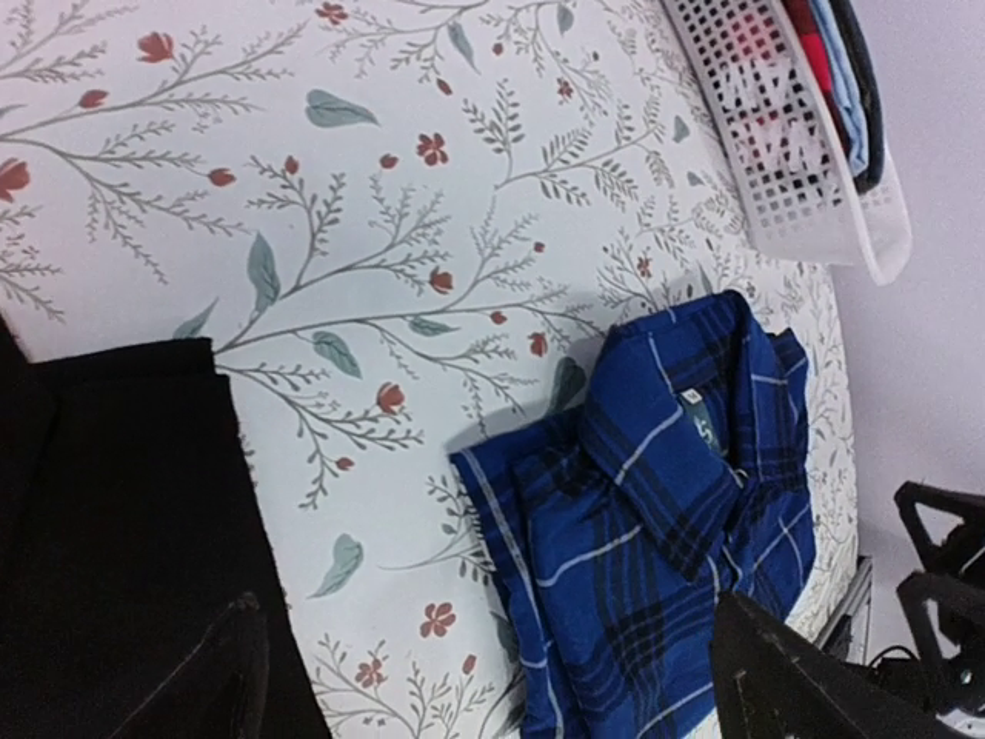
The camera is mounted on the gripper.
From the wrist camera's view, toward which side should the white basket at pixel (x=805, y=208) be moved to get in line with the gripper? left
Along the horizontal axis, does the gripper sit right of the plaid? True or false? false
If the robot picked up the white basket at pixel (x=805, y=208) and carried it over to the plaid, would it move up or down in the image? down
